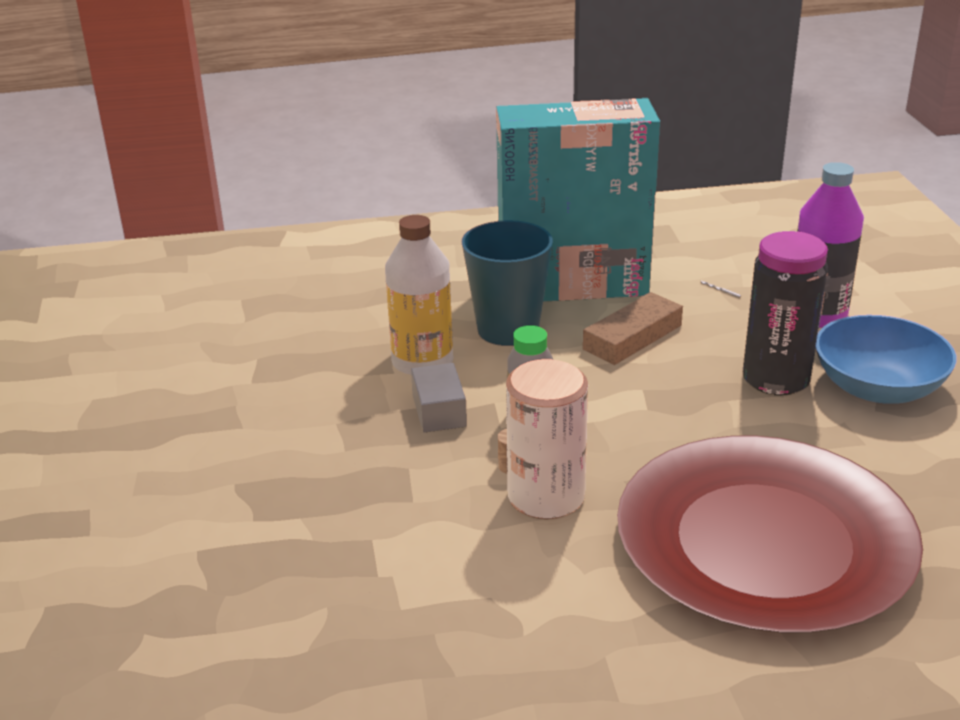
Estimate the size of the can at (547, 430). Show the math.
Physical size: about 13.2 cm
Edges: (547, 360), (547, 518)
Apparent size = 518 - 360 = 158 px
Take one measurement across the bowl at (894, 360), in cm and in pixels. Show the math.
Physical size: about 12.4 cm
Edges: (816, 345), (951, 372)
Apparent size = sqrt((951 - 816)^2 + (372 - 345)^2) = 138 px
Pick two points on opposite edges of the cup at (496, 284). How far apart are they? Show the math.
Physical size: about 7.7 cm
Edges: (470, 289), (546, 275)
Apparent size = sqrt((546 - 470)^2 + (289 - 275)^2) = 77 px
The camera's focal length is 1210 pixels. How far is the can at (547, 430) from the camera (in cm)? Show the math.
Depth = focal length * physical size / apparent size = 1210 * 13.2 / 158 = 101.1 cm
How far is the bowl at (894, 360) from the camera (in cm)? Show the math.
Depth = focal length * physical size / apparent size = 1210 * 12.4 / 138 = 108.7 cm
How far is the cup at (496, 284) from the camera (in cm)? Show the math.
Depth = focal length * physical size / apparent size = 1210 * 7.7 / 77 = 121.0 cm
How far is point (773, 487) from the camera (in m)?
1.039
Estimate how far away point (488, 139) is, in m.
3.865
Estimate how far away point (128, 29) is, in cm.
239.7
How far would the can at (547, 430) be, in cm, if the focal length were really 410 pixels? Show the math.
Depth = focal length * physical size / apparent size = 410 * 13.2 / 158 = 34.3 cm
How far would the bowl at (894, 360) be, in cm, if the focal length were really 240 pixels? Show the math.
Depth = focal length * physical size / apparent size = 240 * 12.4 / 138 = 21.6 cm
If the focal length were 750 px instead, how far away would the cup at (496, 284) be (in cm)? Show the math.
Depth = focal length * physical size / apparent size = 750 * 7.7 / 77 = 75.0 cm
